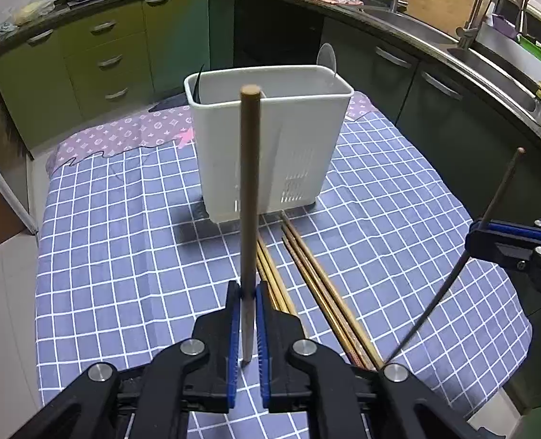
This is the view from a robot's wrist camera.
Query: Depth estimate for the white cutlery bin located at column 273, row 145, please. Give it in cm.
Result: 26 cm.
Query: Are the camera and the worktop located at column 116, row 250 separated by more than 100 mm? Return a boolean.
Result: True
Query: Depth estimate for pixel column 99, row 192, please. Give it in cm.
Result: 35 cm.
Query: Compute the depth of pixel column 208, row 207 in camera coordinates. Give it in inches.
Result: 12 in.
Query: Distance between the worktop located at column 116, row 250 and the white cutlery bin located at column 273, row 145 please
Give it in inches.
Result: 8 in.
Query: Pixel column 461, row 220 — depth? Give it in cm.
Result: 38 cm.
